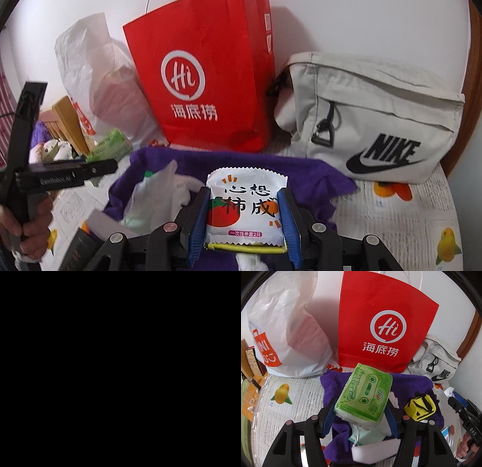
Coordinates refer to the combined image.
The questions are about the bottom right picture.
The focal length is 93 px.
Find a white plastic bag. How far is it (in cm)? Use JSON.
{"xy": [286, 331], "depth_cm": 10.1}
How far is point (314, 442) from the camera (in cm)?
4.7
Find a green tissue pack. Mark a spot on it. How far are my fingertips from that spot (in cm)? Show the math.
Where the fingertips would meet: pixel (359, 399), depth: about 13.1 cm
Green tissue pack: pixel (364, 393), depth: about 10.3 cm
Forward = object depth - fingertip depth = 10.3 - 13.1 = -2.8 cm
Right of the fingertips: about 0.5 cm
Down from the fingertips: about -1.5 cm
Distance = sqrt(forward^2 + right^2 + down^2) = sqrt((-2.8)^2 + 0.5^2 + (-1.5)^2) = 3.2 cm
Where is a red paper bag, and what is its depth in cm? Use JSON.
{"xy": [384, 320], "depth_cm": 16.9}
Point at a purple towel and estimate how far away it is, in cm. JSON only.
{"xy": [331, 382], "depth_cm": 21.0}
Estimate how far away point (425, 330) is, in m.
0.174
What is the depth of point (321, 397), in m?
0.218
